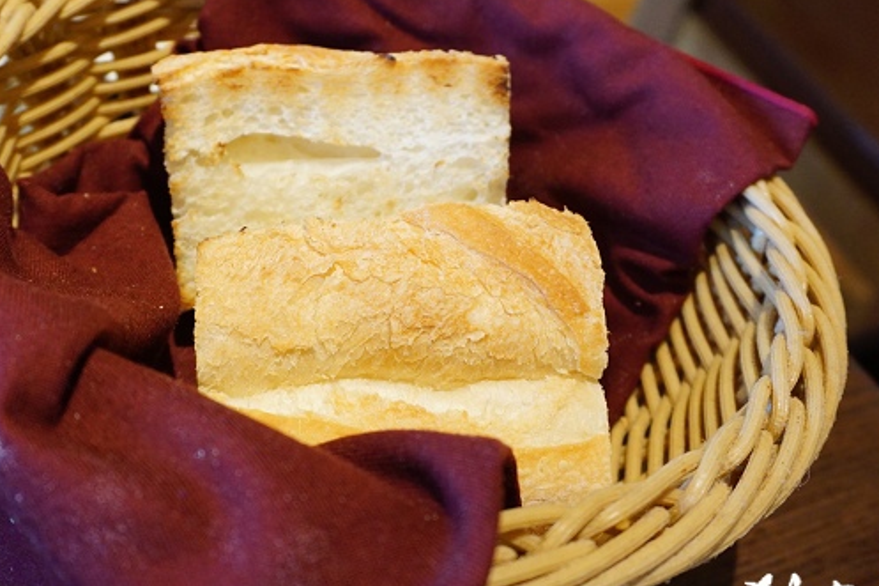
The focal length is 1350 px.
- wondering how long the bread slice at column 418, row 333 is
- About 3.7 inches
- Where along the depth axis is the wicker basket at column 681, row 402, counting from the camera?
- About 13.1 inches
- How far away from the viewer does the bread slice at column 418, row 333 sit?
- About 12.0 inches
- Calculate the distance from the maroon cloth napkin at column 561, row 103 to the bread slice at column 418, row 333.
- About 4.0 inches
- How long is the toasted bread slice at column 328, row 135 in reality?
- About 3.5 inches
